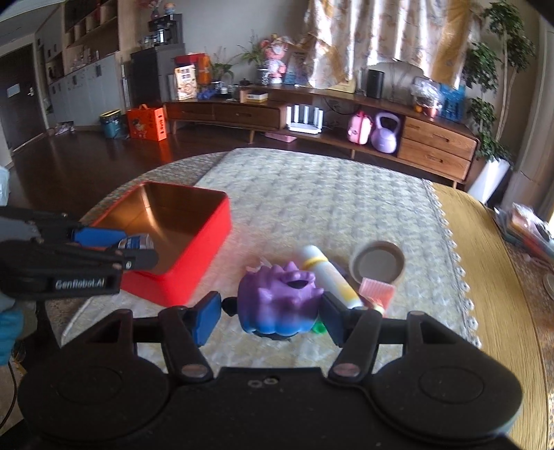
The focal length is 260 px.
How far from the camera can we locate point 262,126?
177.8cm

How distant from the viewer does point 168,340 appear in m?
0.069

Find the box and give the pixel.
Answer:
(194, 239)

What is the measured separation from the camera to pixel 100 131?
2557mm

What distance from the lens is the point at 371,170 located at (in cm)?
59.5

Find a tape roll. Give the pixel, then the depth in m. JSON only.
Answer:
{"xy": [377, 265], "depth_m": 0.318}

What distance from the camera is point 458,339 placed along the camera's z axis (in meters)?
0.063

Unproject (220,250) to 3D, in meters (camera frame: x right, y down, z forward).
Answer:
(-0.077, 0.021, 0.381)

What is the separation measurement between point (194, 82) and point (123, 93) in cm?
90.5

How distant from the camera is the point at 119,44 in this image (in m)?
1.798

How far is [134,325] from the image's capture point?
0.079 meters

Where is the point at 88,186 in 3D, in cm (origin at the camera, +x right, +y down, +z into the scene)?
(-139.1, -37.6, 157.3)

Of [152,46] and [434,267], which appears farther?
[152,46]

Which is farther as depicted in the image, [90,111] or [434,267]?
[90,111]

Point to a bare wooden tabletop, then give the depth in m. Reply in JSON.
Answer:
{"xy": [492, 277], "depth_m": 0.330}

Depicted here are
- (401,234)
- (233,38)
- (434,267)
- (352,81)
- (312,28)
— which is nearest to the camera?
(434,267)

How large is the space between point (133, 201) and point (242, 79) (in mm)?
1961

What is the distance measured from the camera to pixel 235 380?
0.053 meters

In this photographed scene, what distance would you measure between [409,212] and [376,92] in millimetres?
1469

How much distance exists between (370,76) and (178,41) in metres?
1.782
